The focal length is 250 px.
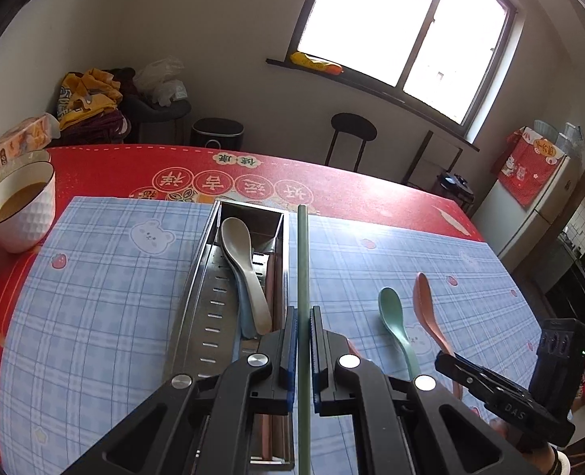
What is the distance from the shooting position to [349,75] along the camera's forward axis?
1095mm

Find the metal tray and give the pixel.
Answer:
(192, 303)

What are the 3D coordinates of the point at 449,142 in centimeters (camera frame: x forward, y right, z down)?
(132.3, 103.5, -65.3)

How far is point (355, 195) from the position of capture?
0.506 m

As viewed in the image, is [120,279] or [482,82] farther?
[482,82]

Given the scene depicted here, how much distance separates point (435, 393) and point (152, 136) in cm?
122.3

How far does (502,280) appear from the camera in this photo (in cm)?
44.3

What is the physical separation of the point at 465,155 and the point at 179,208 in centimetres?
185.2

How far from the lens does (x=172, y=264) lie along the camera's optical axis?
25.8 cm

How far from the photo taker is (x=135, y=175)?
1.182ft

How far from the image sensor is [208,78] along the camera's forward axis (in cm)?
91.6

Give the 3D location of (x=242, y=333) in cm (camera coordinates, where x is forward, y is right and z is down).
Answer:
(21.8, -4.8, 9.0)

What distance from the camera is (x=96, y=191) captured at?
307 mm

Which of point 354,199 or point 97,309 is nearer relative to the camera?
point 97,309

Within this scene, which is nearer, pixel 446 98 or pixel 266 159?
pixel 266 159

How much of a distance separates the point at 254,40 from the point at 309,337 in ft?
3.933

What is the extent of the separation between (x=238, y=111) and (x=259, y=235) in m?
0.968

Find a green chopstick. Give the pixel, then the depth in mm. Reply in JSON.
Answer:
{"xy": [303, 263], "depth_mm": 131}

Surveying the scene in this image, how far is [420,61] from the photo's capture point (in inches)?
42.05
